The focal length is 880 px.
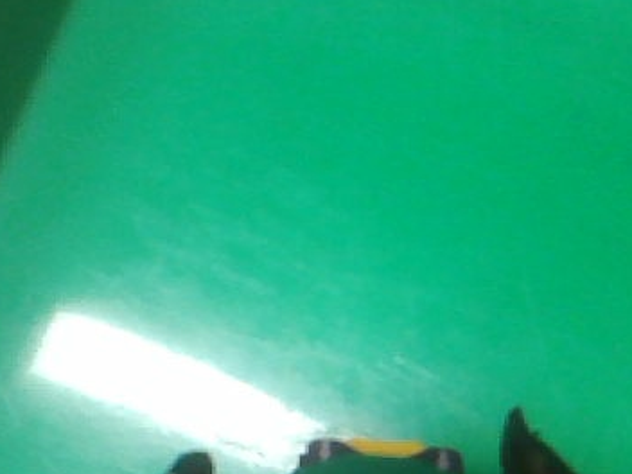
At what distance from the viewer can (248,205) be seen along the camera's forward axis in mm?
198

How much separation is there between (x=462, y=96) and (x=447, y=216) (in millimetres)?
29

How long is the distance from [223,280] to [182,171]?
27 mm

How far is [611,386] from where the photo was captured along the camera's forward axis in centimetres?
18.1

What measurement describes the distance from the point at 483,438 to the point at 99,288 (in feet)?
0.292

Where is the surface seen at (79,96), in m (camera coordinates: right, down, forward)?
(-0.055, -0.033, 0.210)

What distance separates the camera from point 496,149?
7.71 inches

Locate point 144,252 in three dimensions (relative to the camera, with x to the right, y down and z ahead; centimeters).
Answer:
(-3.8, 0.3, 19.7)

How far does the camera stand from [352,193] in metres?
0.196

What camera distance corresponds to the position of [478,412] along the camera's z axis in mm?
182

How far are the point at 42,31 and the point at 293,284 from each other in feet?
0.285

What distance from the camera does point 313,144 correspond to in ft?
0.657

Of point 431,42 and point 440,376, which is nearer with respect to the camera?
point 440,376

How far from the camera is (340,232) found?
0.637 feet

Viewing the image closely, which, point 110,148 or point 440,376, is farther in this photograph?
point 110,148

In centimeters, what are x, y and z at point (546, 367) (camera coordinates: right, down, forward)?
(4.8, 2.7, 18.3)

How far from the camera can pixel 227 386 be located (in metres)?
0.188

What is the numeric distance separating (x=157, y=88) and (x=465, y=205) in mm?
76

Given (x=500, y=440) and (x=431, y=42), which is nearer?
(x=500, y=440)

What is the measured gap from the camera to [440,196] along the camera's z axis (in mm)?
194

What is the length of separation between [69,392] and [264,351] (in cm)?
4.2
